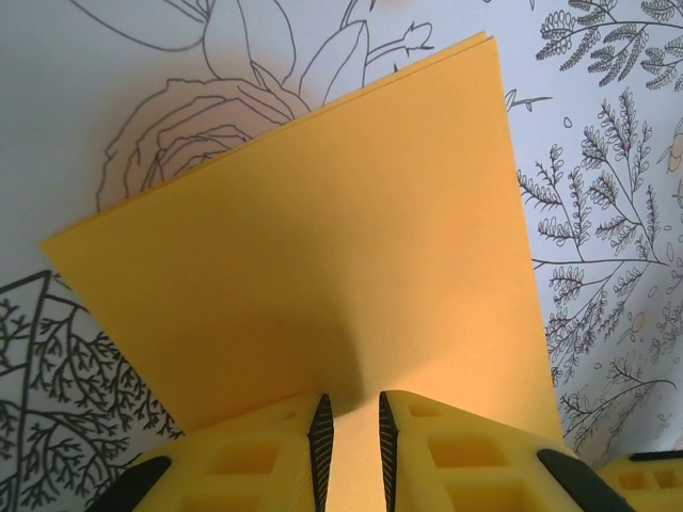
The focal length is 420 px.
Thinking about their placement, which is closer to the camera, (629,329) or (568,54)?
(568,54)

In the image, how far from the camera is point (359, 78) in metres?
0.078

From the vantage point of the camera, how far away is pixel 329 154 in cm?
7.8

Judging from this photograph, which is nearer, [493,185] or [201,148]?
[201,148]

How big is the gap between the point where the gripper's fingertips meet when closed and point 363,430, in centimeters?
0.9

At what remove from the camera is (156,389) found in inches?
2.86

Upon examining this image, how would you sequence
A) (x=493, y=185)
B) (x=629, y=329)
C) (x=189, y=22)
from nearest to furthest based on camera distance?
(x=189, y=22) → (x=493, y=185) → (x=629, y=329)

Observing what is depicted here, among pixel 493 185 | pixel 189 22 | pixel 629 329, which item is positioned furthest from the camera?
pixel 629 329

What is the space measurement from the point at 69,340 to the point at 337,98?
2.39 inches

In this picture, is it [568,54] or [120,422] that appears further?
[568,54]

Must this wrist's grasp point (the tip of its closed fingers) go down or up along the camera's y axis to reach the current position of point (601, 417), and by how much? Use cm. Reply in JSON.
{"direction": "down", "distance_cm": 3.3}

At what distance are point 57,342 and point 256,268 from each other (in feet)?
0.108

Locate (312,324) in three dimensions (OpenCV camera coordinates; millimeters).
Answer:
(-7, 14, 84)

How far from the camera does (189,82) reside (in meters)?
0.064

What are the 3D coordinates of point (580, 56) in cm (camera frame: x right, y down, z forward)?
(6.2, -5.3, 10.8)

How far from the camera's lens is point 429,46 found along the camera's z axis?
0.276ft

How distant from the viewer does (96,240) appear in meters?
0.062

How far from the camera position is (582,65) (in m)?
0.110

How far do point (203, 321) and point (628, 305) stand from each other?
6.29 inches

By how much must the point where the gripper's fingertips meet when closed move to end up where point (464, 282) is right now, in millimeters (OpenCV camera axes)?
(28, -28, 9)

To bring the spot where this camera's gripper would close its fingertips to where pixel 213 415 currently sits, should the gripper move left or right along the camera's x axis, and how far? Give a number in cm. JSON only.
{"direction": "left", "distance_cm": 2.7}

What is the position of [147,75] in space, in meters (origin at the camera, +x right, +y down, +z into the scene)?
(-0.029, -0.027, 0.061)

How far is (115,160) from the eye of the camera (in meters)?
0.061

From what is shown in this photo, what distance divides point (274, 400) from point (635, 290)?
0.485 ft

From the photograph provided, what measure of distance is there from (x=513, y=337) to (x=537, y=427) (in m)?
0.045

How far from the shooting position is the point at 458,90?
9.0cm

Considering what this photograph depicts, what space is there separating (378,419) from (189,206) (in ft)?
0.218
